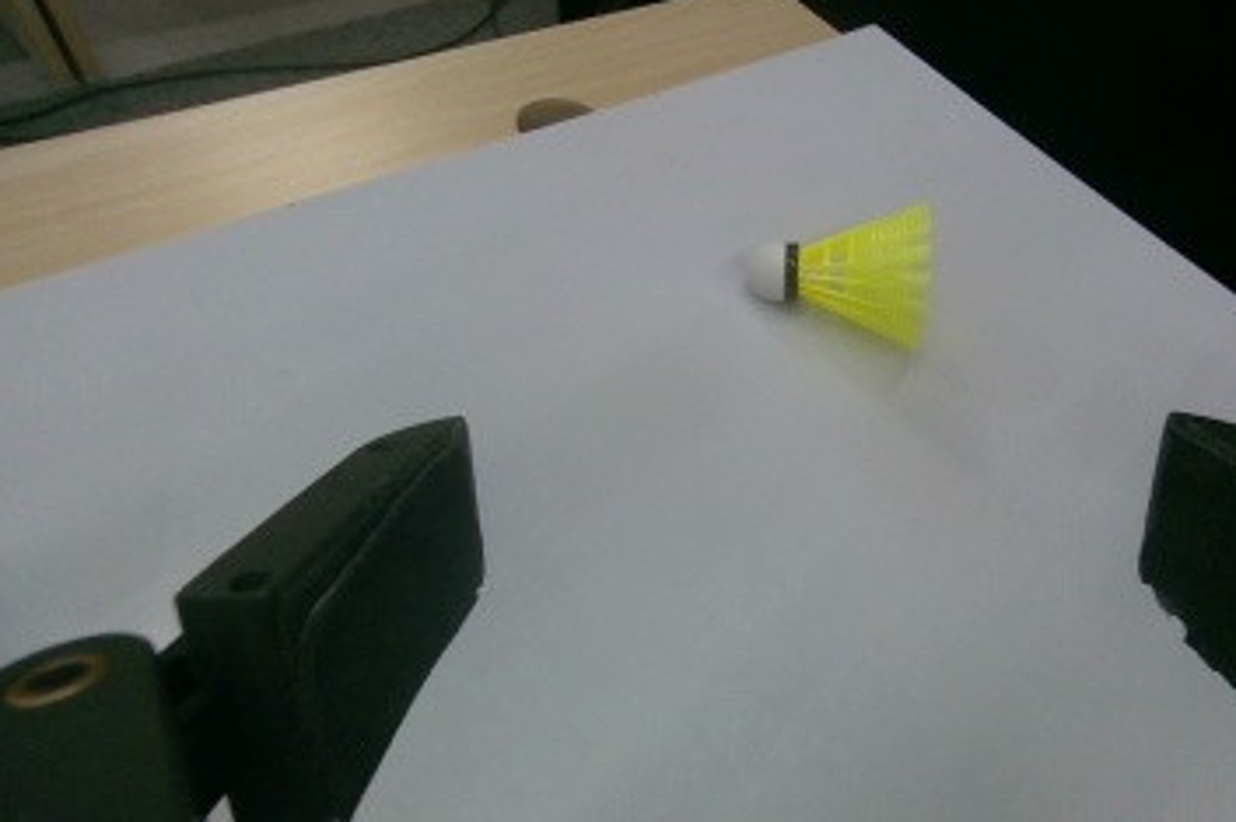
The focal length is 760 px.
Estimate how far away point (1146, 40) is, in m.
0.724
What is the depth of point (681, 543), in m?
0.277
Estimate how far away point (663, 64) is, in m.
0.484
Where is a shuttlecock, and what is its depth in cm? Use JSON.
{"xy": [856, 271], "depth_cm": 33.2}
